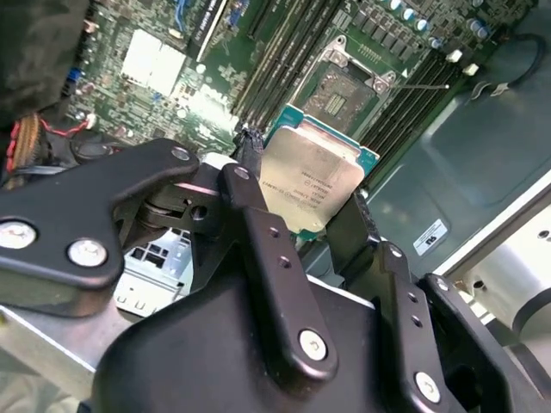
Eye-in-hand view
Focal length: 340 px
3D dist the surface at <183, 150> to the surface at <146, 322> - 2.5 inches
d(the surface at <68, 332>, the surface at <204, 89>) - 11.3 inches
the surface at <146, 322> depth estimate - 2.4 inches
